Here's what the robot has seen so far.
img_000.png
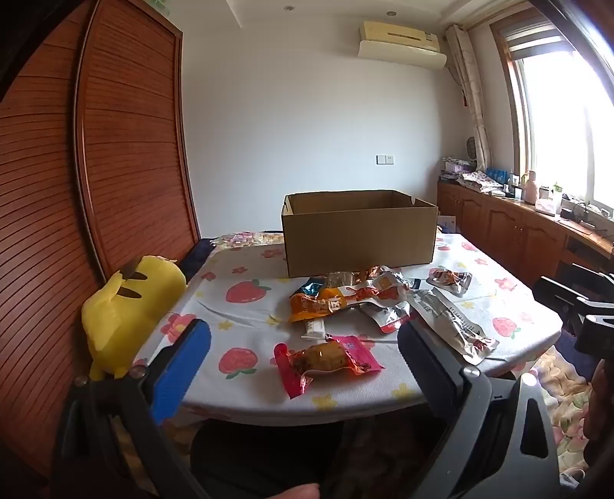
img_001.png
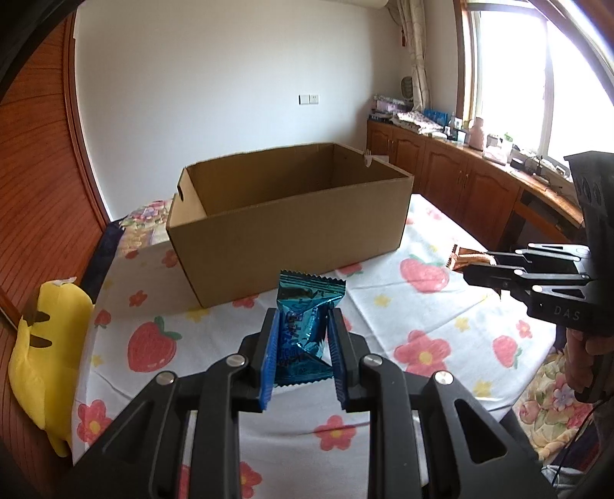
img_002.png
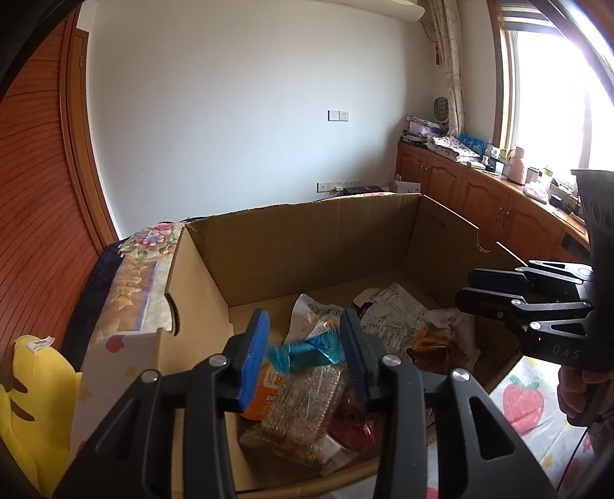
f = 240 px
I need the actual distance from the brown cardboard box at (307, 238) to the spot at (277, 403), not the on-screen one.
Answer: 18 cm
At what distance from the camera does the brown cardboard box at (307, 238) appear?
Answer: 27 cm
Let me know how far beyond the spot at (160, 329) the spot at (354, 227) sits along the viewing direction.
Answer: 17 cm
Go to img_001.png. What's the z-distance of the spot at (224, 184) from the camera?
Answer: 42 cm
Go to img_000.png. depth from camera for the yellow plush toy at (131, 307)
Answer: 49 cm
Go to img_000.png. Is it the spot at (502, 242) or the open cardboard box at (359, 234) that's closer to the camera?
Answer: the open cardboard box at (359, 234)
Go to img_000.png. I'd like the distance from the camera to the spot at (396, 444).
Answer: 33 cm
